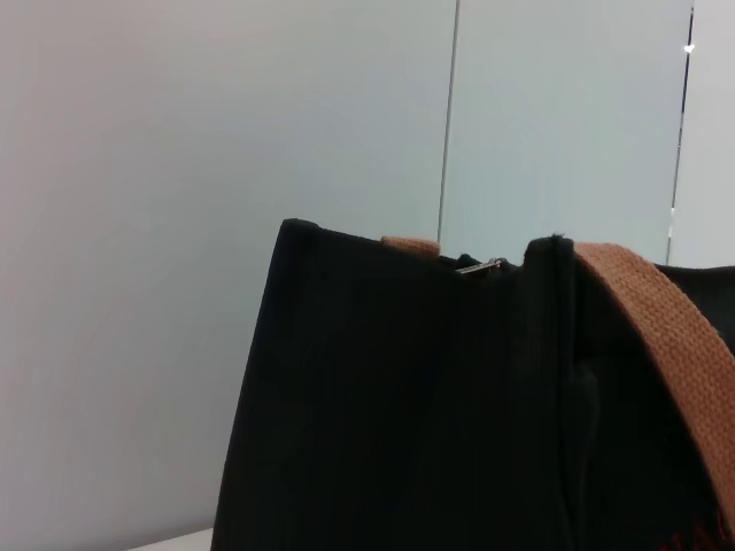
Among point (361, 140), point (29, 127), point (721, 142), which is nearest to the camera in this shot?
point (29, 127)

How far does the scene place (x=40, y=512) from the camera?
0.458 metres

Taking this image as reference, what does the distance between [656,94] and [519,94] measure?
0.749 feet

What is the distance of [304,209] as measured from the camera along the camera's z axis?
0.545 meters

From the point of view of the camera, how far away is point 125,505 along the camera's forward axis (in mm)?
491

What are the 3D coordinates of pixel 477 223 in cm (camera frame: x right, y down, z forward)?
(11.0, -5.2, 65.5)

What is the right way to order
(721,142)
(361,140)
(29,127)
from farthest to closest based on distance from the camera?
1. (721,142)
2. (361,140)
3. (29,127)

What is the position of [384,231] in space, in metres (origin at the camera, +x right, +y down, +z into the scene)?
(0.021, -0.041, 0.596)

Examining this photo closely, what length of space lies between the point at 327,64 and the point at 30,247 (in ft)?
0.831

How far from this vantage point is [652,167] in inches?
31.83

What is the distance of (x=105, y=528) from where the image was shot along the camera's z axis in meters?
0.485

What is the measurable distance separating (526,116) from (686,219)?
275 mm

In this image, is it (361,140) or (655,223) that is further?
(655,223)

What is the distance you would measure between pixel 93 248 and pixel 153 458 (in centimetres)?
15.6

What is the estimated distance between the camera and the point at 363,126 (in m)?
0.566

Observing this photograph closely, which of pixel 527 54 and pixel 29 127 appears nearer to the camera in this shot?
pixel 29 127

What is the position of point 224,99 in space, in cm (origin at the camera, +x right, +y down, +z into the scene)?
(-9.6, -12.8, 49.8)

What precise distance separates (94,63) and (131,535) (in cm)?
32.1

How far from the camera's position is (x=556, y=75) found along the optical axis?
69.2 cm

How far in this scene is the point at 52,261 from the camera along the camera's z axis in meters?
0.441

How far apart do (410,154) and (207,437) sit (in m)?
0.285

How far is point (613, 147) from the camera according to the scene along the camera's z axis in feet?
2.510

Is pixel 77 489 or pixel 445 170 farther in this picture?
pixel 445 170
